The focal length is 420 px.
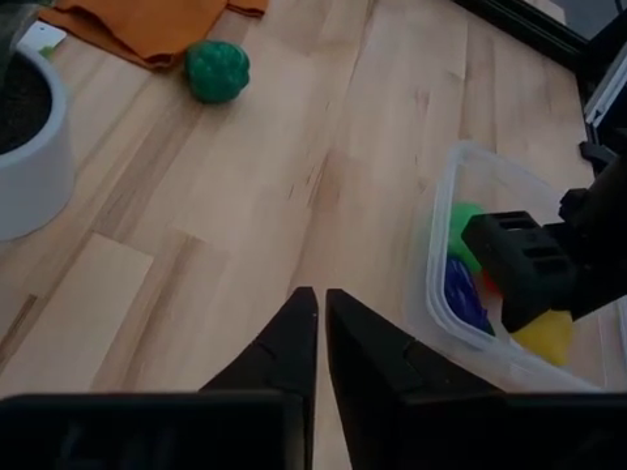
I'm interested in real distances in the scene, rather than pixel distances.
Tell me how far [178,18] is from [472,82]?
355mm

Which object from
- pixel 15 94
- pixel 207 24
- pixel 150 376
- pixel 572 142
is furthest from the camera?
pixel 572 142

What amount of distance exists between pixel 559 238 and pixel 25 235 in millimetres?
316

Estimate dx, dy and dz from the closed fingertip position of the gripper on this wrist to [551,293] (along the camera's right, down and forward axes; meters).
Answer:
(0.122, 0.010, 0.119)

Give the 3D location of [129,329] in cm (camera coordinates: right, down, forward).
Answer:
(-11.1, 5.7, 24.6)

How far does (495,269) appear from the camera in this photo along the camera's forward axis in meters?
0.232

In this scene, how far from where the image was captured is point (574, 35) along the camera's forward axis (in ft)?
2.197

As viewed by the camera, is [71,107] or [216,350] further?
[71,107]

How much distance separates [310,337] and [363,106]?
1.260 ft

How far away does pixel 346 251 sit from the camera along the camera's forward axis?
1.108ft

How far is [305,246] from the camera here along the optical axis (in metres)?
0.324

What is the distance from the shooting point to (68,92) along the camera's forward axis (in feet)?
0.986

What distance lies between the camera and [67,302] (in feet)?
0.781

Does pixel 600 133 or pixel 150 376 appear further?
pixel 600 133

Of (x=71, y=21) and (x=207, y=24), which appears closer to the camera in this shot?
(x=71, y=21)

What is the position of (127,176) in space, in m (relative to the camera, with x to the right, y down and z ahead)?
(-0.131, -0.041, 0.289)

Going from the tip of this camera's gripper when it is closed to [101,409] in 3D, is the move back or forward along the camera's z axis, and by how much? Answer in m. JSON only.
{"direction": "back", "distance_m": 0.077}

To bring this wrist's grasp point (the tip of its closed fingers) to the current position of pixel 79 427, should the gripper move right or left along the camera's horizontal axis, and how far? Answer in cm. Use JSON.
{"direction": "left", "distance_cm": 2.1}

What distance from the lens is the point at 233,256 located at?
296 millimetres

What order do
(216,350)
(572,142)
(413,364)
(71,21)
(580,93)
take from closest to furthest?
(413,364)
(216,350)
(71,21)
(572,142)
(580,93)

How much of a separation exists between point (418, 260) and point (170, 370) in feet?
0.713

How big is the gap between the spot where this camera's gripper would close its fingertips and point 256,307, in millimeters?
183

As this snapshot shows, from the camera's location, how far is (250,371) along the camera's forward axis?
0.209 feet

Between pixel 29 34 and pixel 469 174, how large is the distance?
0.409 metres

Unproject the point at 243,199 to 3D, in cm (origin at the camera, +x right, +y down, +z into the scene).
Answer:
(-5.4, -2.7, 32.0)

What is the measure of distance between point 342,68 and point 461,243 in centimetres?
22.4

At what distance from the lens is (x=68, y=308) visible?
23.7 cm
